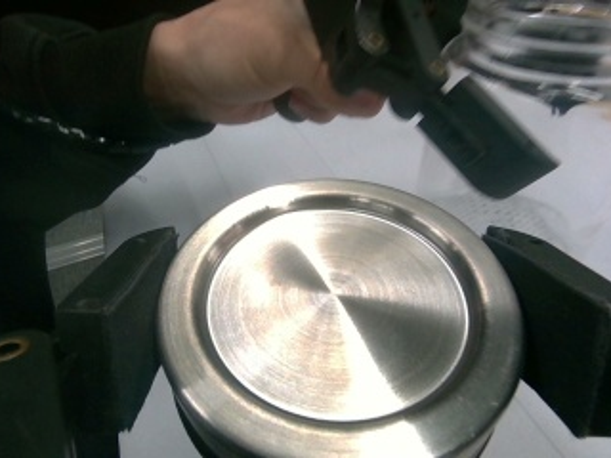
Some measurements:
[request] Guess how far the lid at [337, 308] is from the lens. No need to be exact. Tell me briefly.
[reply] Maybe 76 mm.
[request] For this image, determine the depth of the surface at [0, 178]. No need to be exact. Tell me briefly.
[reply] About 228 mm from the camera.
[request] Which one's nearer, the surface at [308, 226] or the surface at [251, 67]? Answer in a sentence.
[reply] It's the surface at [308, 226].
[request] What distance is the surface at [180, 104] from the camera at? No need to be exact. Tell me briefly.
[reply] Around 215 mm.
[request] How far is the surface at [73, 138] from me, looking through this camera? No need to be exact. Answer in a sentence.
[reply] The depth is 215 mm.
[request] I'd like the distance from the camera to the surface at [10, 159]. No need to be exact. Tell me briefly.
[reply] 221 mm or so.
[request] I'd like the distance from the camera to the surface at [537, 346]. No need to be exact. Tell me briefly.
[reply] Estimated at 76 mm.
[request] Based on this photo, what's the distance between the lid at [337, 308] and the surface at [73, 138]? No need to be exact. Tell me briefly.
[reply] Roughly 199 mm in a straight line.
